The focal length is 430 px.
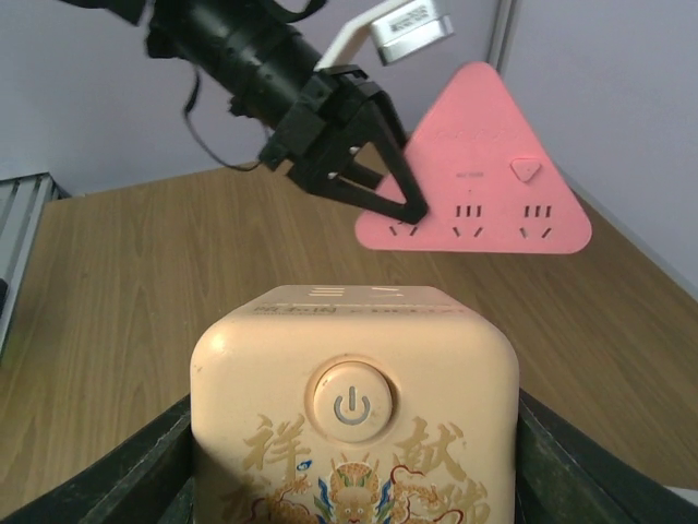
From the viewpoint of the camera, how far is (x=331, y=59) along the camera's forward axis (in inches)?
9.33

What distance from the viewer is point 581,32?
53.8cm

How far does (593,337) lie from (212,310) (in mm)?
391

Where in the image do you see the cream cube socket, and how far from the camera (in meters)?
[354,405], 0.069 meters

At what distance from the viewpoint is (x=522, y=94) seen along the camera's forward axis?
0.678m

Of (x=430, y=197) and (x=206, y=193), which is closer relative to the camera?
(x=430, y=197)

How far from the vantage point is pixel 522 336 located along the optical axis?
0.423 meters

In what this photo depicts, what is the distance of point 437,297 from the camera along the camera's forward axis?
0.104m

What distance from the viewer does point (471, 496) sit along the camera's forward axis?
0.072m

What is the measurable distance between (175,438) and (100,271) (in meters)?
0.501

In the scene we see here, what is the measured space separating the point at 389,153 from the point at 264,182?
1.260 ft

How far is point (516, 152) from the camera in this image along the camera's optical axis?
260mm

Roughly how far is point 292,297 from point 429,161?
0.635 ft

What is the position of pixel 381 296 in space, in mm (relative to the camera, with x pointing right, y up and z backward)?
(8, -8, -106)

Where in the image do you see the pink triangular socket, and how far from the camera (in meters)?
(474, 180), 0.272 meters

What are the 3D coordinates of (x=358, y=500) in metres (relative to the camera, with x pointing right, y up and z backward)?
(0.001, -0.040, -0.071)

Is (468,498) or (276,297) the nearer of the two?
(468,498)

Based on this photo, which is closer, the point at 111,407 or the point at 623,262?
the point at 111,407

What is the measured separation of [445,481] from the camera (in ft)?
0.235
